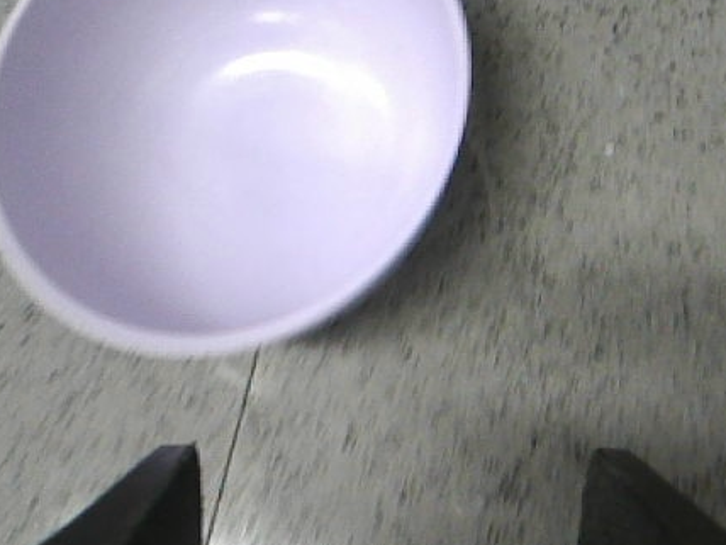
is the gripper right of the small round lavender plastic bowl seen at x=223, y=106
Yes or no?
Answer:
Yes
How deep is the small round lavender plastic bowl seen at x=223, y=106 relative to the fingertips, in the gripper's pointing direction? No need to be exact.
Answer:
18 cm
